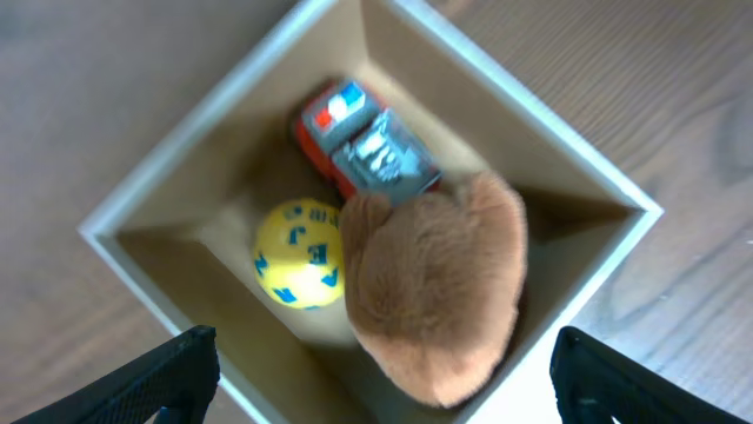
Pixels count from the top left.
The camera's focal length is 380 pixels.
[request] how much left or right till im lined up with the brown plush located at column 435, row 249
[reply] 2.3 centimetres right
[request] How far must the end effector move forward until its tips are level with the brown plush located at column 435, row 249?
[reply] 6.2 centimetres
